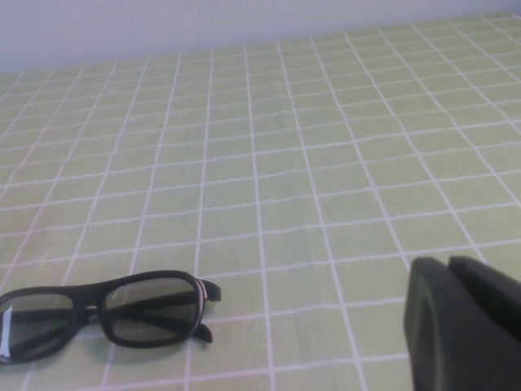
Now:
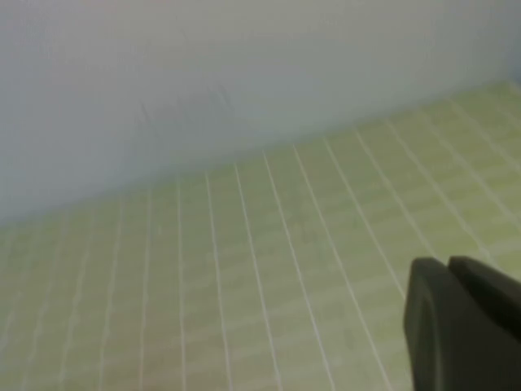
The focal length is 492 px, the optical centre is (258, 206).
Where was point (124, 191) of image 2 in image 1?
[93, 49]
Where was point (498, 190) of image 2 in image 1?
[484, 86]
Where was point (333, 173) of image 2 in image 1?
[316, 65]
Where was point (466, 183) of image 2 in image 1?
[451, 80]
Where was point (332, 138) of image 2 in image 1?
[323, 44]
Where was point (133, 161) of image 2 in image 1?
[109, 14]
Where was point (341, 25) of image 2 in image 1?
out of view
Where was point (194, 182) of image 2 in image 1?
[169, 60]
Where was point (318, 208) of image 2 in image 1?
[292, 84]
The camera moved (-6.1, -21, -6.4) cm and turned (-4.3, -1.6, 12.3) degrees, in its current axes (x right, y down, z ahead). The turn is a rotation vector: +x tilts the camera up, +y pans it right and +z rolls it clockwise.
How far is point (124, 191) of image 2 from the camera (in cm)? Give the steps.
Match in image 1: (93, 49)
Lens distortion: small
Without the rotation = (93, 49) rotated by (4.3, 1.6, -12.3) degrees = (70, 48)
Disparity in y = 48 − 191 = -143 px
Pixels from centre = 48 − 206 = -158 px
Depth = (focal length × move down − pixels from centre × move ahead) ÷ disparity = (492 × (-21) − (-158) × (-6.4)) ÷ (-143) = (-10332 − 1011.2) ÷ (-143) = -11343.2 ÷ (-143) = 79.3 cm
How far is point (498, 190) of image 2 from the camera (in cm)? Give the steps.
Match in image 1: (484, 86)
Lens distortion: small
Without the rotation = (484, 86) rotated by (4.3, 1.6, -12.3) degrees = (471, -5)
Disparity in y = -5 − 190 = -195 px
Pixels from centre = -5 − 206 = -211 px
Depth = (focal length × move down − pixels from centre × move ahead) ÷ disparity = (492 × (-21) − (-211) × (-6.4)) ÷ (-195) = (-10332 − 1350.4) ÷ (-195) = -11682.4 ÷ (-195) = 59.9 cm
